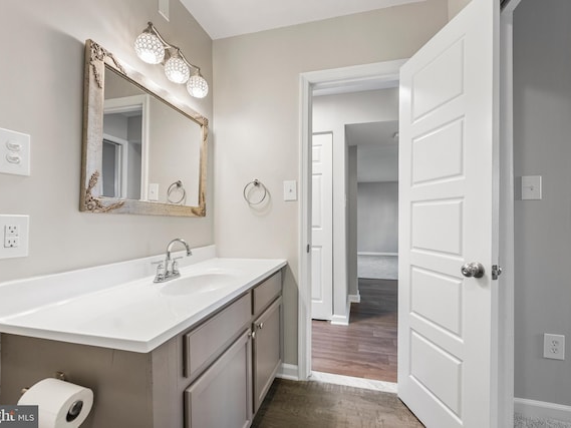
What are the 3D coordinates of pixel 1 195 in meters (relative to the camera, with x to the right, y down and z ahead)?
(-0.87, -0.06, 0.86)

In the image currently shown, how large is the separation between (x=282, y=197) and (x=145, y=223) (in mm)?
860

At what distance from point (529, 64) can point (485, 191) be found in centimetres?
93

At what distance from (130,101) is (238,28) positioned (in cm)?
106

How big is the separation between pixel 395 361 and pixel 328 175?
70.0 inches

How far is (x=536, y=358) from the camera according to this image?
1.45 metres

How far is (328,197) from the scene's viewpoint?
291cm

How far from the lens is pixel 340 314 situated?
9.25 feet

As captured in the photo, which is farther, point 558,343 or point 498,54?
point 558,343

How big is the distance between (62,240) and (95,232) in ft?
0.44

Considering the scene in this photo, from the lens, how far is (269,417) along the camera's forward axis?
1498 millimetres

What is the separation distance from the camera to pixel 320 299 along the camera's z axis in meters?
2.90

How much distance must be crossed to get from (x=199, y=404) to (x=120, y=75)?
1.38 metres

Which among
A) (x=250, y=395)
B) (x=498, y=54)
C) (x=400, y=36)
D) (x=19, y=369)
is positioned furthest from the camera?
(x=400, y=36)

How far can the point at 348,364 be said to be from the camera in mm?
2041

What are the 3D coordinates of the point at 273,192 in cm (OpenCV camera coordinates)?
(-8, -15, 191)

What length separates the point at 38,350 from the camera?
81 centimetres

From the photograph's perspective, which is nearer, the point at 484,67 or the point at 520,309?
the point at 484,67

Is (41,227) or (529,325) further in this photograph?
(529,325)

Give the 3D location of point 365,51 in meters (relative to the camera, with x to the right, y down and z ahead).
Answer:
(0.53, -1.06, 1.78)

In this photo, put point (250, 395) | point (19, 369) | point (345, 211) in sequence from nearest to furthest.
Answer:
point (19, 369) → point (250, 395) → point (345, 211)

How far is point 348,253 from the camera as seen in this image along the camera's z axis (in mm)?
3368

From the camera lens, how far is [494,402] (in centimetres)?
110
